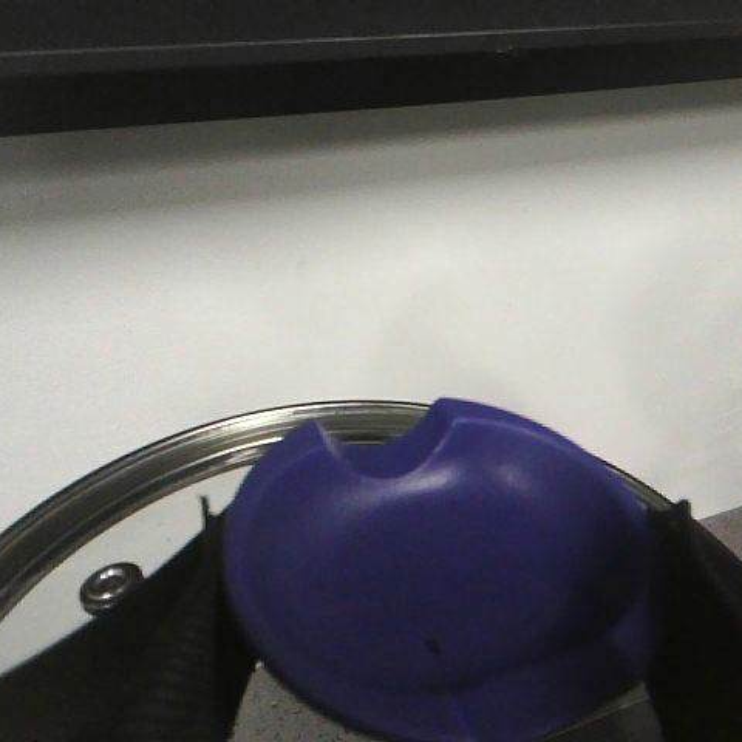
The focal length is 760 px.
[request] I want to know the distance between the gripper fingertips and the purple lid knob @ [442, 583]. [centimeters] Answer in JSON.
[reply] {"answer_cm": 1.4}
